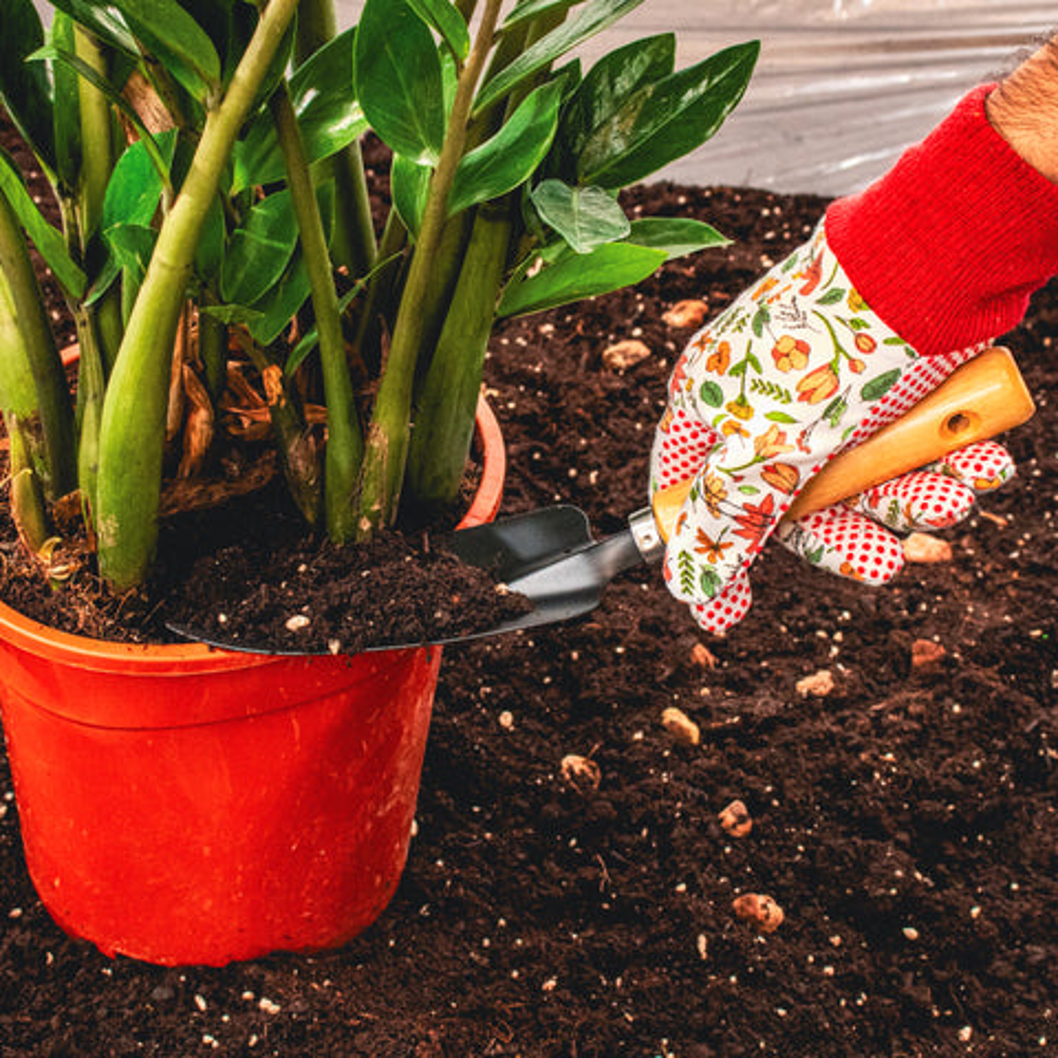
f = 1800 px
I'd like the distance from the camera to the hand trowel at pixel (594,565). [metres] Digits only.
0.661
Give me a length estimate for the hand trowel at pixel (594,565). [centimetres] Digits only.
31.4
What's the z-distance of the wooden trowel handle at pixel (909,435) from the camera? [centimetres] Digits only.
62.4
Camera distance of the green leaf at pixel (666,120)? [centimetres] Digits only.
56.8
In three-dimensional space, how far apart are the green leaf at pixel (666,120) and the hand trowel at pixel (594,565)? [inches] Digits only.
6.7
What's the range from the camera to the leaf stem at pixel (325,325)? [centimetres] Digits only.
58.1
